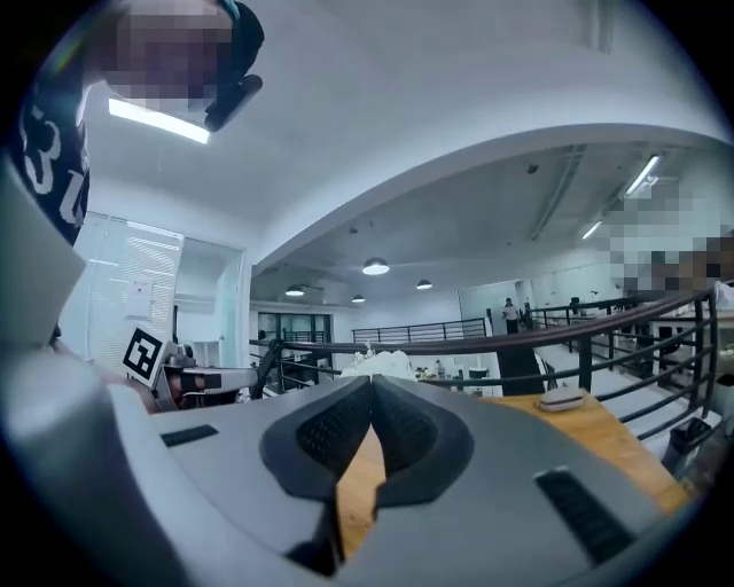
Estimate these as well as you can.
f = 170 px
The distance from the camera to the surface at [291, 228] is 1.93 meters.
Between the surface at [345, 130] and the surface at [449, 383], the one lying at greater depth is the surface at [345, 130].
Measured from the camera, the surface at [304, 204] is 1.87 meters away.
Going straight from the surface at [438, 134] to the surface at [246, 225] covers 3.03 meters.
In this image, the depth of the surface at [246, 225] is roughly 2.50 meters.
